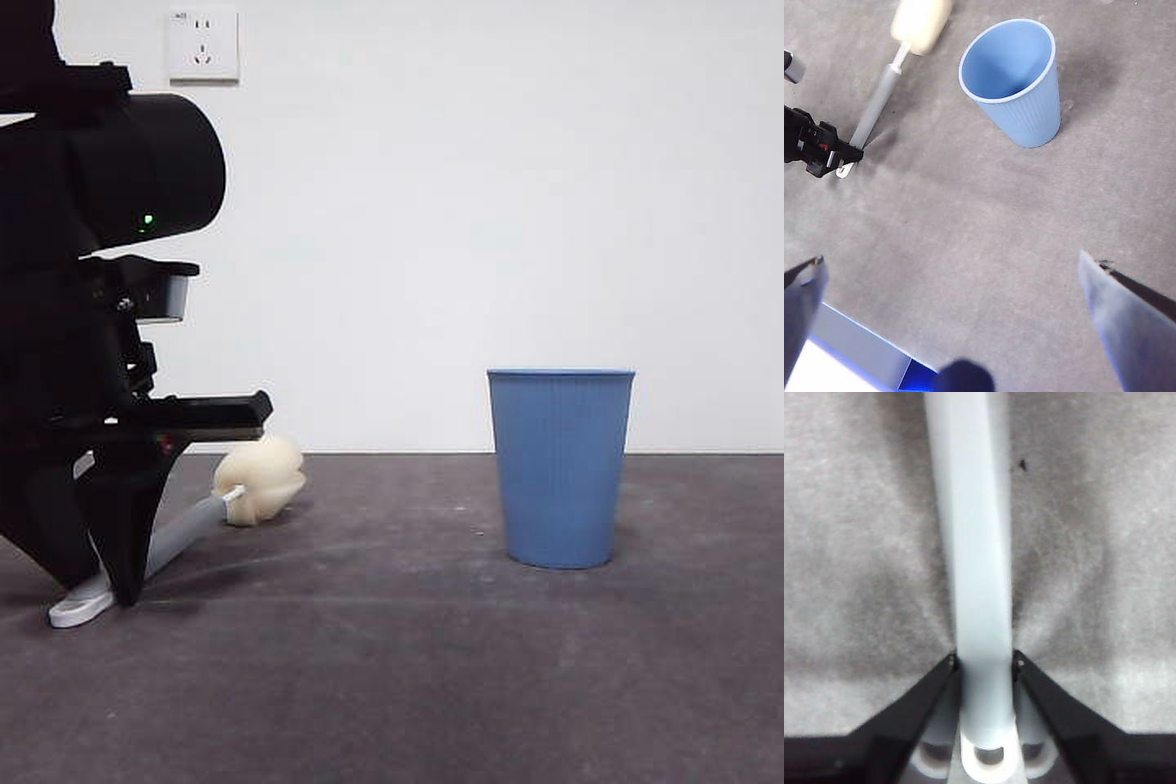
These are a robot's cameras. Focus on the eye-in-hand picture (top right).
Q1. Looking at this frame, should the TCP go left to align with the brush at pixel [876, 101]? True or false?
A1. True

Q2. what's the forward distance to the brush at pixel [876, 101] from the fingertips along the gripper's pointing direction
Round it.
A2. The brush at pixel [876, 101] is 15 in ahead.

